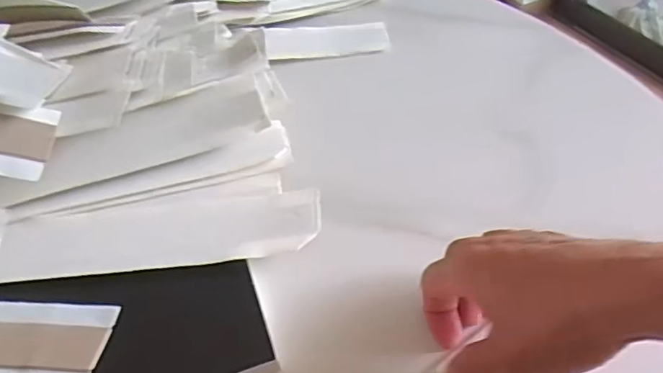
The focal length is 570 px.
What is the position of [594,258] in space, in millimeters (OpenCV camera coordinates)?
(120, 33, 257)

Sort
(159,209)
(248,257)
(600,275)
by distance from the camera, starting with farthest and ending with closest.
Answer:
(159,209)
(248,257)
(600,275)

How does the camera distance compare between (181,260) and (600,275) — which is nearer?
(600,275)

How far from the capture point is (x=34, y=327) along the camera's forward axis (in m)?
0.374

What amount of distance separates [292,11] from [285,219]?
33.3cm

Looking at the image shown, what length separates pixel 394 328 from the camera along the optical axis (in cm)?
36.9

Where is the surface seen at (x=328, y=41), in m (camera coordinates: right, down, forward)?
(-0.003, -0.159, 0.621)

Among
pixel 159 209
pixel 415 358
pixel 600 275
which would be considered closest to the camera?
pixel 600 275

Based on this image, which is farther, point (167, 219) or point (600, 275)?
point (167, 219)

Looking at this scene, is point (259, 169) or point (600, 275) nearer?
point (600, 275)

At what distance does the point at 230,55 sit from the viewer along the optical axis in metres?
0.526

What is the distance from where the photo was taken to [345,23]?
25.84 inches

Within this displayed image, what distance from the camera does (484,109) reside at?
53.8 centimetres

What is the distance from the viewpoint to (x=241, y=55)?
0.527 meters

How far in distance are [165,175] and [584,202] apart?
1.131ft

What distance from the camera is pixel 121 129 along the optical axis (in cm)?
46.0

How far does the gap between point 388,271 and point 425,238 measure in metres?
0.039

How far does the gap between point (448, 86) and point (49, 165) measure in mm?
367

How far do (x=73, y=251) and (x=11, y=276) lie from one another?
0.042 metres

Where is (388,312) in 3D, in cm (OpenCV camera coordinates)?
(3.8, 8.4, 37.6)

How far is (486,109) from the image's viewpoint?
53.9cm

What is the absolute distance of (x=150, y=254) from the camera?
415mm

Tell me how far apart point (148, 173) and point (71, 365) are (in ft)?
0.536
